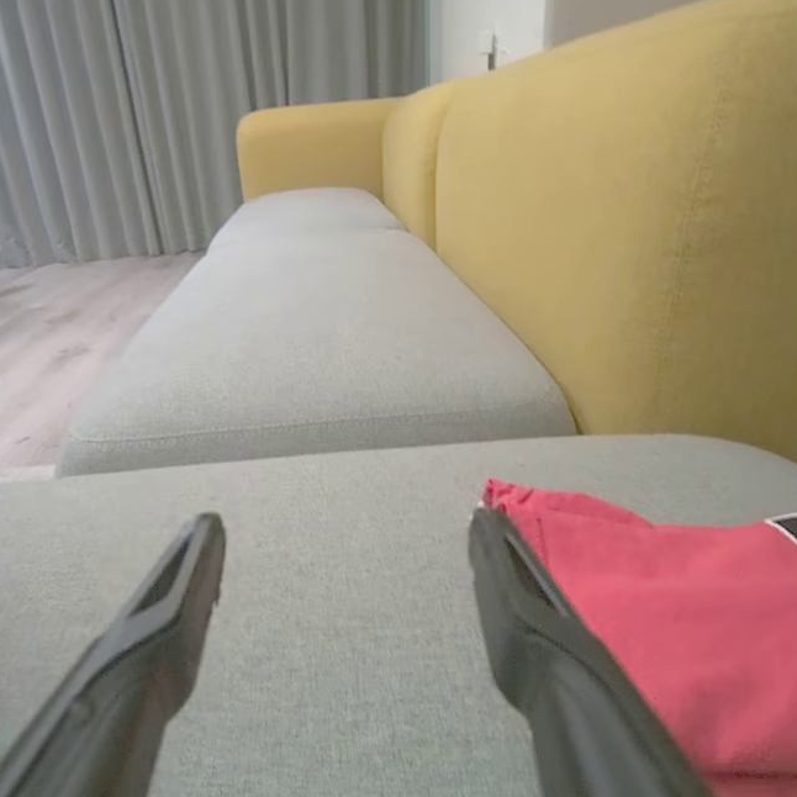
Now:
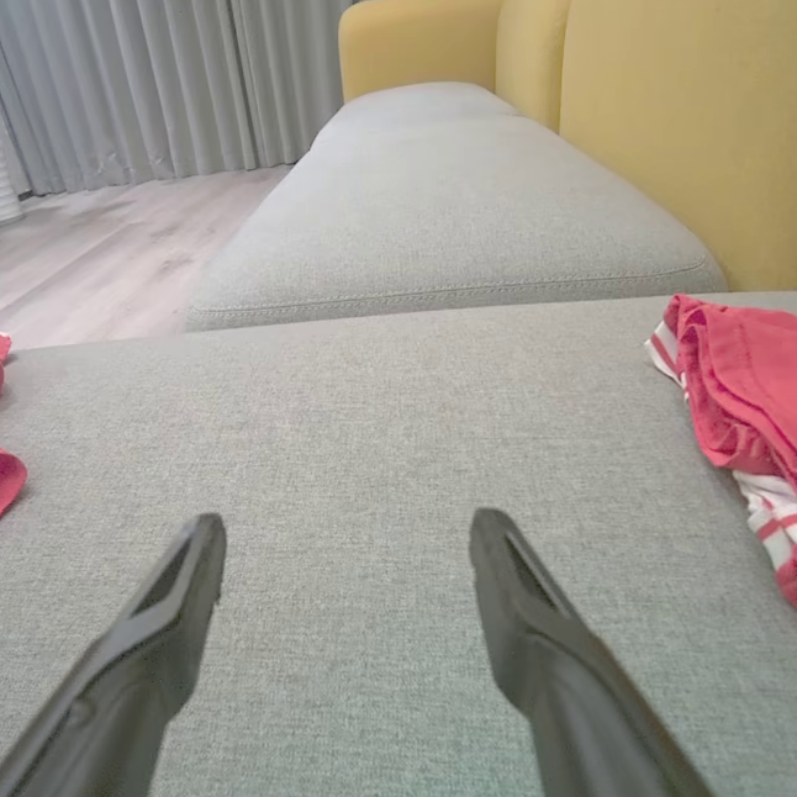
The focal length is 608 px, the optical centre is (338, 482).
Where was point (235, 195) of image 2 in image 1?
[137, 282]
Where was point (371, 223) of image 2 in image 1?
[251, 353]
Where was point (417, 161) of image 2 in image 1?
[301, 280]
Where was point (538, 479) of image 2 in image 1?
[363, 677]
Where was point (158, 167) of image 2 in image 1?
[60, 250]
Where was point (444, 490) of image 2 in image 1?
[276, 694]
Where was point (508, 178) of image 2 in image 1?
[381, 304]
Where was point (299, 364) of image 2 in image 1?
[157, 535]
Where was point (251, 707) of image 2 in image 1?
out of view
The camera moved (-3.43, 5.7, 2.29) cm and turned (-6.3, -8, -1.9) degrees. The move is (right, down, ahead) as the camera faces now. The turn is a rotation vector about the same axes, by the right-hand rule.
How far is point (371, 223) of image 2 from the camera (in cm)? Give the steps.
Same point in image 1: (251, 353)
Lens distortion: small
With the camera's turn undone = (251, 353) rotated by (6.3, 8, 1.9) degrees = (341, 281)
Parallax in y = 281 - 223 = 58 px
Pixels from centre = 281 - 482 = -201 px
Depth = (focal length * move down - pixels from centre * move ahead) / parallax = (608 * 5.7 - (-201) * 2.29) / 58 = (3465.6 - (-460.29)) / 58 = 3925.89 / 58 = 67.7 cm
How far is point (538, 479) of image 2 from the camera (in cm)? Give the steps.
Same point in image 1: (363, 677)
Lens distortion: small
With the camera's turn undone = (363, 677) rotated by (6.3, 8, 1.9) degrees = (442, 610)
Parallax in y = 610 - 479 = 131 px
Pixels from centre = 610 - 482 = 128 px
Depth = (focal length * move down - pixels from centre * move ahead) / parallax = (608 * 5.7 - 128 * 2.29) / 131 = (3465.6 - 293.12) / 131 = 3172.48 / 131 = 24.2 cm
